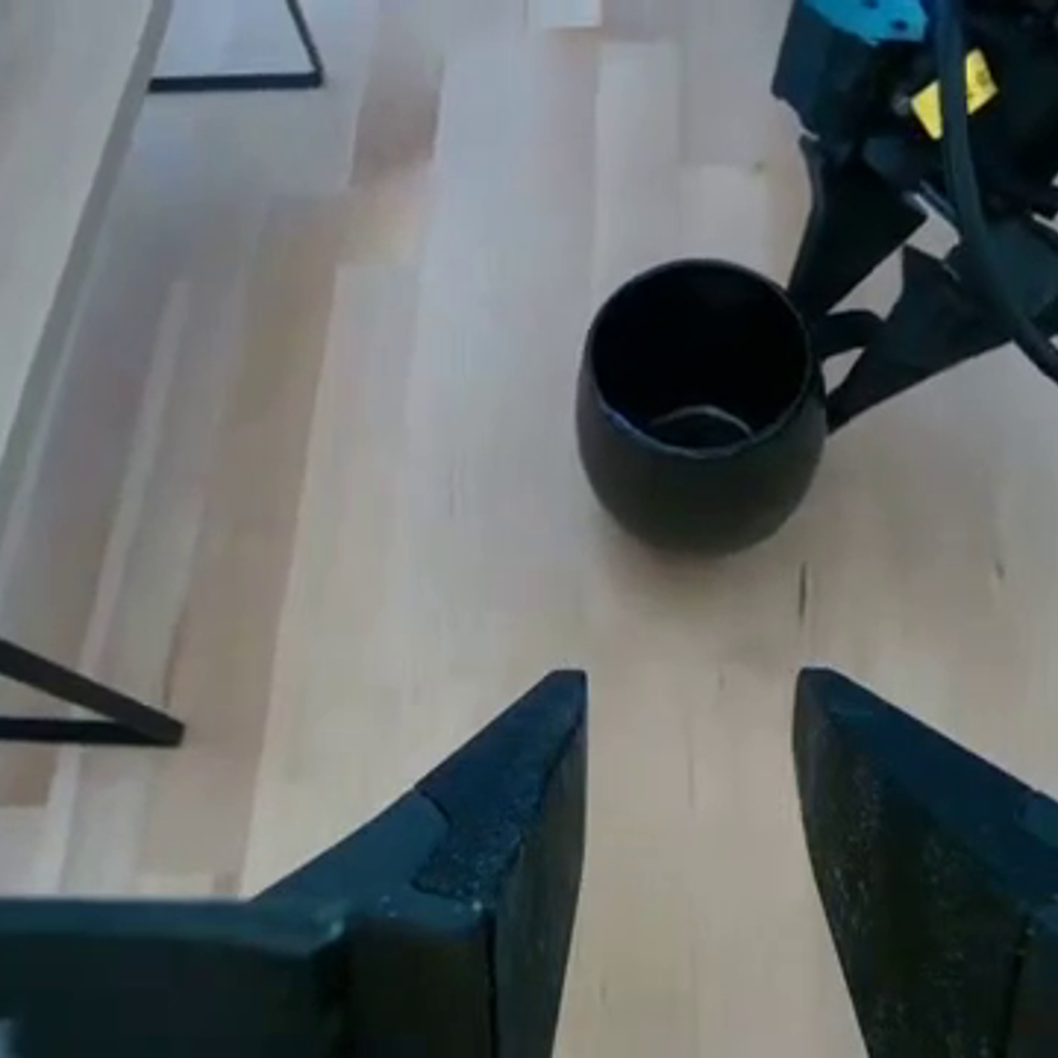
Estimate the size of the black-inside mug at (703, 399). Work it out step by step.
True size ≈ 11.4 cm
Edges: (649, 543), (753, 271)
Size in the image = √((753 - 649)² + (543 - 271)²) = 291 px
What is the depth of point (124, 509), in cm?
46.9
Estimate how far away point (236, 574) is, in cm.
45.1
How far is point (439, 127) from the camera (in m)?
0.556
